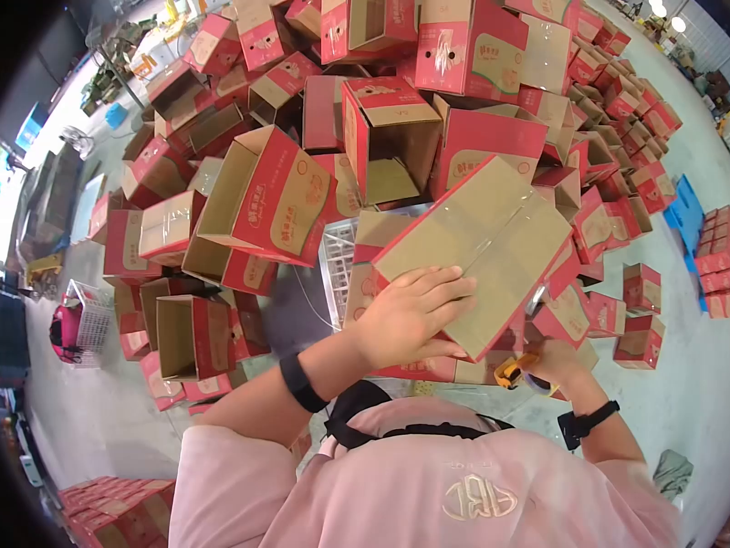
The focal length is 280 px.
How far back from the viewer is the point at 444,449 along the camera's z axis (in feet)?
0.682

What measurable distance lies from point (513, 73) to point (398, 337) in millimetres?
778

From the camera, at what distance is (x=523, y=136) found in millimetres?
538

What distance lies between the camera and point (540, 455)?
6.96 inches

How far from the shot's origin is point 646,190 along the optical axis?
40.43 inches

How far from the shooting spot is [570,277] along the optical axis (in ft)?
2.931

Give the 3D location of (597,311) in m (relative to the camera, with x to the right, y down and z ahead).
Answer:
(1.042, 0.169, 0.937)

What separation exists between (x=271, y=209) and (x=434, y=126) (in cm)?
42.9

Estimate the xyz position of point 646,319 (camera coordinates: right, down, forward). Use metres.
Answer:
(1.627, 0.263, 0.988)

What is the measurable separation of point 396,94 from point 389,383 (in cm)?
117.9

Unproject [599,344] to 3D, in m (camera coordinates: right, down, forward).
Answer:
(1.517, 0.464, 1.317)

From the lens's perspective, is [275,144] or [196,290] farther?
[196,290]

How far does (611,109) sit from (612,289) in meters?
1.403

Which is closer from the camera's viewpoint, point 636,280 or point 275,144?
point 275,144

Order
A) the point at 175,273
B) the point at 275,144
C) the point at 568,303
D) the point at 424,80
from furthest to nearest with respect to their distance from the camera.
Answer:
the point at 175,273 → the point at 568,303 → the point at 424,80 → the point at 275,144

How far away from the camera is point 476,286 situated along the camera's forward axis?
1.028 ft

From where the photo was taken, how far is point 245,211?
52.7cm

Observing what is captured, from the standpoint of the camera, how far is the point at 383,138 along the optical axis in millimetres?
916

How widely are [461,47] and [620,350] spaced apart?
1.759 m

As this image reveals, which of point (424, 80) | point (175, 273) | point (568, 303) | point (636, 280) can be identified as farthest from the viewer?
point (636, 280)

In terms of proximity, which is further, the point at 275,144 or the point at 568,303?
the point at 568,303

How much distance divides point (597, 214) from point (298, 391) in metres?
1.352

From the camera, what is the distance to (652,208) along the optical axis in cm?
101.8
